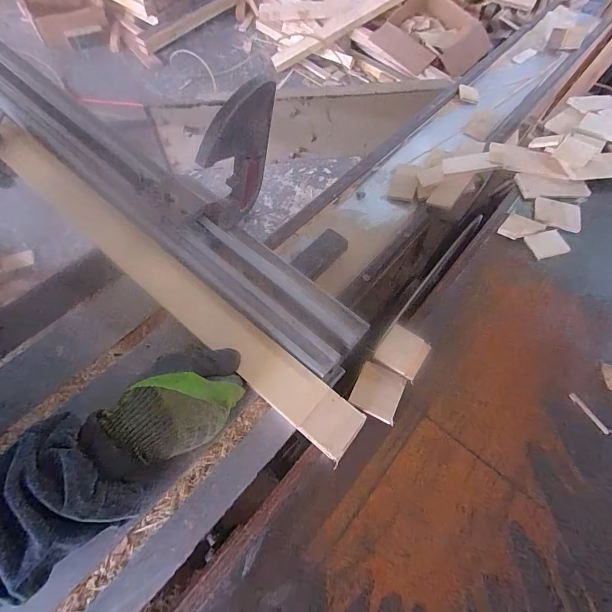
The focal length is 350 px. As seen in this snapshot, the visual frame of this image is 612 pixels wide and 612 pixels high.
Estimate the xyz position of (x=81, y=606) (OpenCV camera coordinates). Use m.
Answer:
(-0.196, 0.262, 0.302)

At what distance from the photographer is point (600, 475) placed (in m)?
0.368

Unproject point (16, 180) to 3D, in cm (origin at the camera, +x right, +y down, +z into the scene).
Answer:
(-46.4, -20.1, 55.6)

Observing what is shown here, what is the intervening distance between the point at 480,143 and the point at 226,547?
0.931 meters

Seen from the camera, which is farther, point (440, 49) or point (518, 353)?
point (440, 49)

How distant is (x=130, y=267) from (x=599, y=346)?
60.1cm

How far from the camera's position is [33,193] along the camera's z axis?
569mm

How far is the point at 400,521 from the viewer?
338 mm

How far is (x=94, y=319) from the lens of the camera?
0.423 meters

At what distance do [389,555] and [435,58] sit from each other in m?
2.840

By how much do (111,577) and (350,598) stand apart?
216 mm

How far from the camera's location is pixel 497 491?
357 millimetres

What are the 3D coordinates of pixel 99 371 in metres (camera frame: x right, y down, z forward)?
(-0.238, 0.075, 0.400)

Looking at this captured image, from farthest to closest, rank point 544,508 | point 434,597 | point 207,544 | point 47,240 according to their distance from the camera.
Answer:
point 47,240, point 207,544, point 544,508, point 434,597

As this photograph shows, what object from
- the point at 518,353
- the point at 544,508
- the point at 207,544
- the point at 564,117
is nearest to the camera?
the point at 544,508

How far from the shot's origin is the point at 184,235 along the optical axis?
0.423 m

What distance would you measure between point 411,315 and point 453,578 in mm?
279

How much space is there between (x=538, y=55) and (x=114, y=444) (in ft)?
5.025

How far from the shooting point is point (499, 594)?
1.040 feet

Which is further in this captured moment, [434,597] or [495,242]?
[495,242]

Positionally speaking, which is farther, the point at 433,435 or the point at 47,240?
the point at 47,240

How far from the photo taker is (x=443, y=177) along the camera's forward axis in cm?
71.0

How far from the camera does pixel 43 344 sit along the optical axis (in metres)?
0.408
